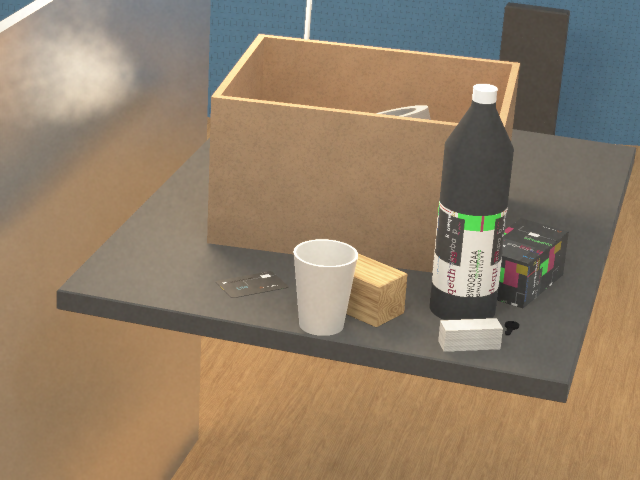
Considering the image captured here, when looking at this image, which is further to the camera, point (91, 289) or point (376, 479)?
point (376, 479)

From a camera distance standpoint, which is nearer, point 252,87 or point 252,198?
point 252,198

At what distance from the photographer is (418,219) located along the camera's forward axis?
220.5 cm

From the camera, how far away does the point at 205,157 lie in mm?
2575

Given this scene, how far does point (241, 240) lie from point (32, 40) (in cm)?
40.2

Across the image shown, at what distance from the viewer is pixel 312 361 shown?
3.542m

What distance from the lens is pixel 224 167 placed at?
2.227 metres

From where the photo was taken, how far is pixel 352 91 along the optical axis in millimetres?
2456

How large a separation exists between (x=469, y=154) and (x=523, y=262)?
19.9 cm

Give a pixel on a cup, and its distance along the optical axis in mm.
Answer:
(323,284), 2005 mm

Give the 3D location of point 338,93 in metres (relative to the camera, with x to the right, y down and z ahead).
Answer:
(0.028, -0.225, 2.461)

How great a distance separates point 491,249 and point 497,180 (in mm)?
96

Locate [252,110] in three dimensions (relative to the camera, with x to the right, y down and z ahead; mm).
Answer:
(-92, -176, 2185)

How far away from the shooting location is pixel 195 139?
9.484 ft

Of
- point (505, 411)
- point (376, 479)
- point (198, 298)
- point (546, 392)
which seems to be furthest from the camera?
point (505, 411)

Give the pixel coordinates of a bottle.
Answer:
(472,212)

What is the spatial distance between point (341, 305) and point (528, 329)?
0.255 m

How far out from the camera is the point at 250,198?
223.9 cm

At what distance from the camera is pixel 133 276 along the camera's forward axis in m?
2.170
